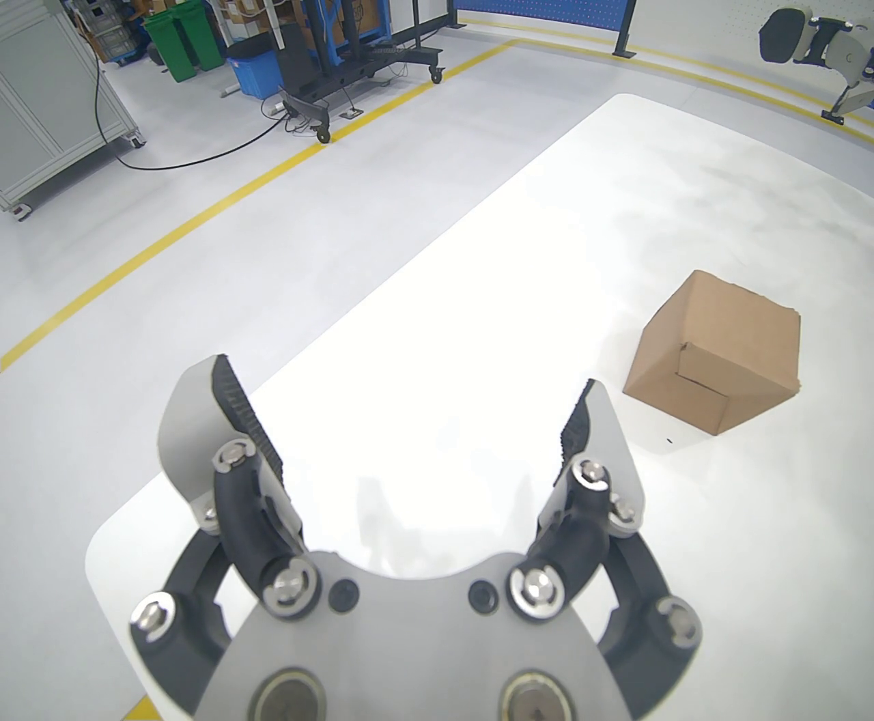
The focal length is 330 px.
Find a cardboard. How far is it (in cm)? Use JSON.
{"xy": [717, 354], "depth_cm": 21.2}
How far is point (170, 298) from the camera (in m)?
1.275
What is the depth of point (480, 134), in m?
1.724
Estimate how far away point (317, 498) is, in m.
0.241
